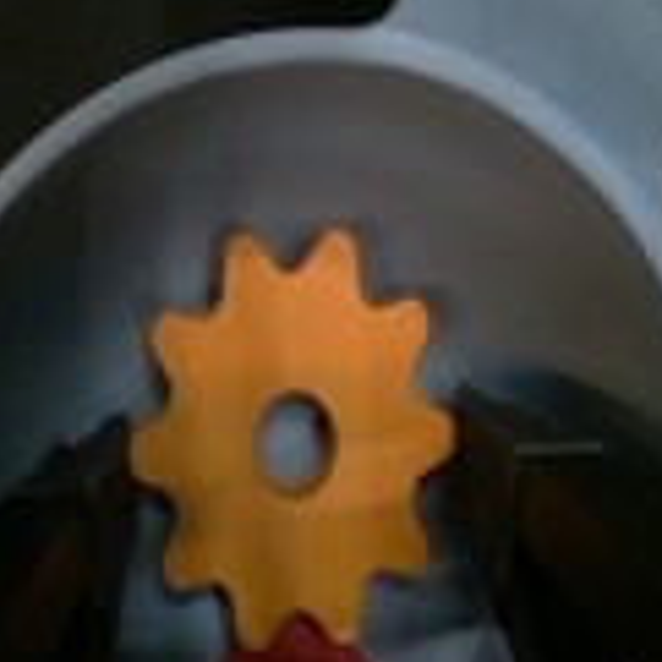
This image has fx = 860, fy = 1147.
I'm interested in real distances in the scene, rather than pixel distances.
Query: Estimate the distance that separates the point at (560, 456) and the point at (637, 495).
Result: 1.3 cm
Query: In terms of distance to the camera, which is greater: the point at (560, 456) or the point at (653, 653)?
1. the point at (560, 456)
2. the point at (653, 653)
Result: 1
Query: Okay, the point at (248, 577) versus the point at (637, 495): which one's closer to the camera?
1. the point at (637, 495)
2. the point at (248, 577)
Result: 1
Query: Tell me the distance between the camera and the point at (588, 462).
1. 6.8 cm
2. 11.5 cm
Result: 2
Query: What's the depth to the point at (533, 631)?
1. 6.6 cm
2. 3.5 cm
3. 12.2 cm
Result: 3
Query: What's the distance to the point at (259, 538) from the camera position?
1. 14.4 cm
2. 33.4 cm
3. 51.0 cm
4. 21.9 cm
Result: 1
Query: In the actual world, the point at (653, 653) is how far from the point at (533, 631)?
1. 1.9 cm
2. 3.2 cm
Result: 2
